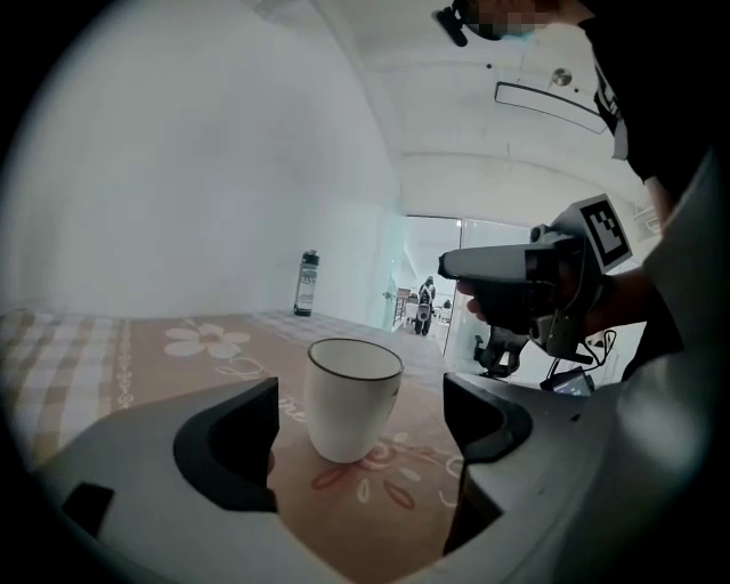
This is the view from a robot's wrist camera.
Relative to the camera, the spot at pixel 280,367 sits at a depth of 248 millimeters.
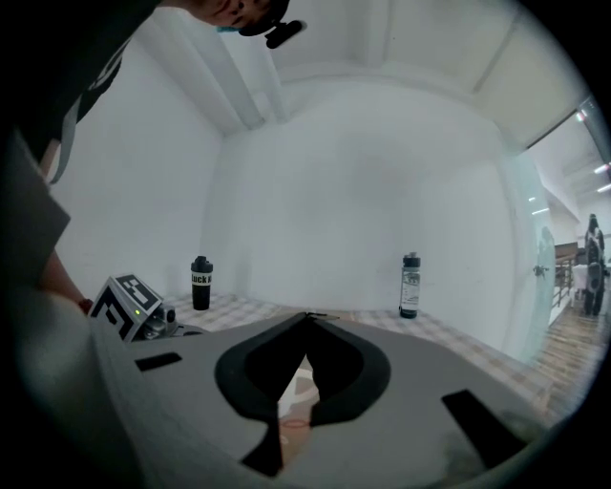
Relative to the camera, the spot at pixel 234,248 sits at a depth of 735 millimeters.
